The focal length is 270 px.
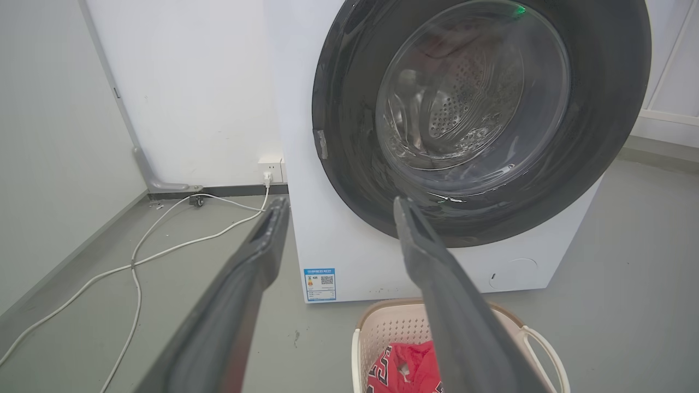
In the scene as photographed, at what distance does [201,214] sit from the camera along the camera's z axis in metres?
1.089

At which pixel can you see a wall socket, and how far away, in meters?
(270, 164), 1.131 meters

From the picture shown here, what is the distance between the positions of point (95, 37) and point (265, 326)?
1.087 meters

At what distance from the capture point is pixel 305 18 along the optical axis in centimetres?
35.3

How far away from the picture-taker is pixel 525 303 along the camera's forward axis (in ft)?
2.177

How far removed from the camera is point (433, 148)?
488 millimetres

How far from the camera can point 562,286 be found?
0.700 m

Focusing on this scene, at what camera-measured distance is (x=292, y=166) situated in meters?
0.462

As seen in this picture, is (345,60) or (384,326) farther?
(384,326)

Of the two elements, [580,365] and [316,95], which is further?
[580,365]

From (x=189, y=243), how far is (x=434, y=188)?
86.3cm

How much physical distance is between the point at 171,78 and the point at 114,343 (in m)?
0.837

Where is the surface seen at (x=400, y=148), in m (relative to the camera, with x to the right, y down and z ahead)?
(0.092, -0.071, 0.471)

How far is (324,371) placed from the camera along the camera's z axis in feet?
1.789

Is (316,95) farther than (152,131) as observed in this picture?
No

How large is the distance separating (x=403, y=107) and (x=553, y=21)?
0.228 meters

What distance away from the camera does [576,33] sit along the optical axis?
0.347m

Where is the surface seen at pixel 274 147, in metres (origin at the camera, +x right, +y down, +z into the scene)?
(-0.303, -0.166, 1.094)
